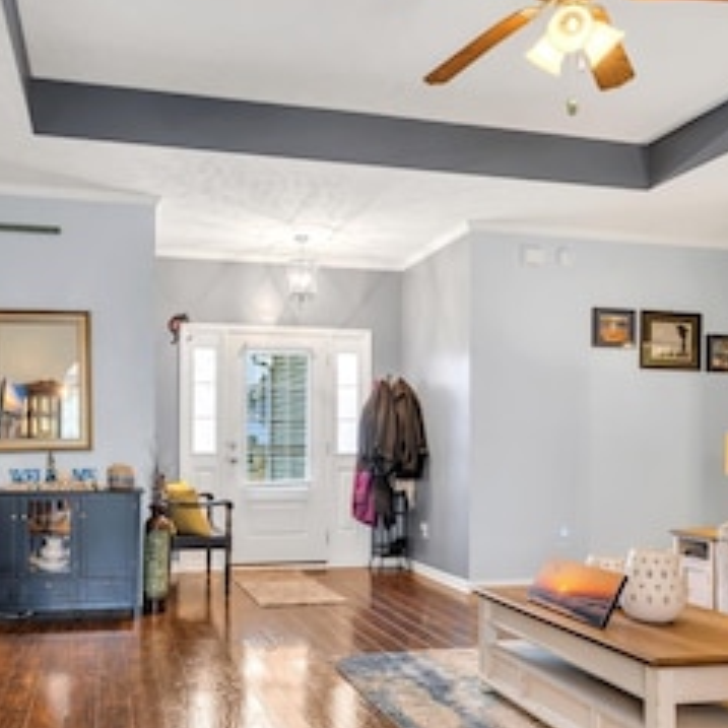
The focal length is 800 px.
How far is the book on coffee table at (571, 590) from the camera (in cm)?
285.9
